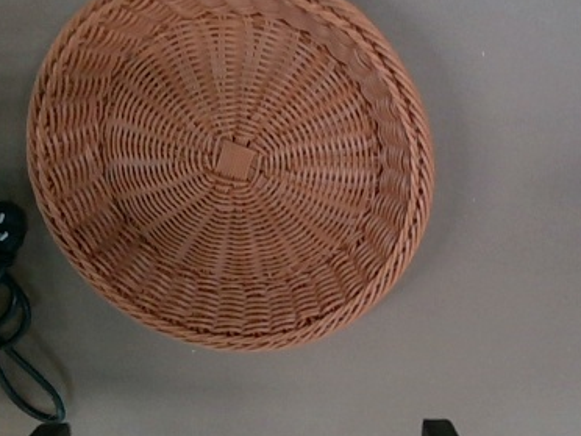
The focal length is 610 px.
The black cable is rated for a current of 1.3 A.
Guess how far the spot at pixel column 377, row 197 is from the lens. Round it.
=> 18 inches.
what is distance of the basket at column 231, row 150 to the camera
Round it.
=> 18 inches.
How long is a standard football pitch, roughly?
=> A standard football pitch is about 105 metres long.
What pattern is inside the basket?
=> Woven strands radiating from the centre
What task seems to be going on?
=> No clear task is visible, as the camera is just looking down at an empty basket.
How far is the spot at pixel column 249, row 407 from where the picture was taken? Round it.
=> 23 inches.
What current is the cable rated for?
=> 1.3 A
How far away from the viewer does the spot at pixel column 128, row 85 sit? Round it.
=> 18 inches.
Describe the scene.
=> A round, empty, brown woven basket sits on a plain grey surface, seen from above. A black cable is looped at the left edge, and small dark parts, likely gripper tips, show at the bottom edge.
